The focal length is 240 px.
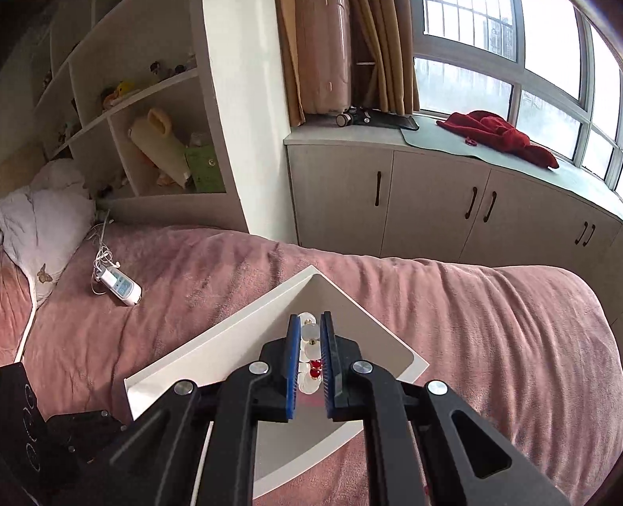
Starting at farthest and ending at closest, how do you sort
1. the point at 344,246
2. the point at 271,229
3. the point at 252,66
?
the point at 344,246 → the point at 271,229 → the point at 252,66

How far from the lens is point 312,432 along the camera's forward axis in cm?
23.7

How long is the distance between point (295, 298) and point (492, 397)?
308 mm

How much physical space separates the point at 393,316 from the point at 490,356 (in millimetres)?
169

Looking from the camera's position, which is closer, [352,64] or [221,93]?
[221,93]

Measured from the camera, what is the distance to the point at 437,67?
2.820ft

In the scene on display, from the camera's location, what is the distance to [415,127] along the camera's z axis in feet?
2.675

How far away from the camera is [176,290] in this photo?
40.6cm

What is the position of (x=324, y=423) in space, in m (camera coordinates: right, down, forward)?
(0.016, 0.207, 0.244)

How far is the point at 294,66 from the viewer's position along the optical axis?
2.053ft

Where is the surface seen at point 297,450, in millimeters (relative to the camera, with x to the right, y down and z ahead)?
(-17, 237, 220)

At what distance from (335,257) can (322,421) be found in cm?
30.0

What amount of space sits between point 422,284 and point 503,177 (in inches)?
24.48

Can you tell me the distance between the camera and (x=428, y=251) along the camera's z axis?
0.920 metres

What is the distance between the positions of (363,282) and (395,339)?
0.605 ft

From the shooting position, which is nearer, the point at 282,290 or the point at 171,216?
the point at 282,290

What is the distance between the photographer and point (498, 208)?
2.271 feet

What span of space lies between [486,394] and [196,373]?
38.3cm

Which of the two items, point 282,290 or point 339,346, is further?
point 282,290

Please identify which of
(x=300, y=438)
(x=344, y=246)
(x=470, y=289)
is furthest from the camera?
(x=344, y=246)

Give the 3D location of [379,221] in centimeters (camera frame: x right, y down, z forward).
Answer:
(25.6, -12.0, 88.5)

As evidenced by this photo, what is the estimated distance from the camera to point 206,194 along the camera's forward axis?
0.536 meters

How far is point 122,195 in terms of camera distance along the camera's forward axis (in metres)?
0.632
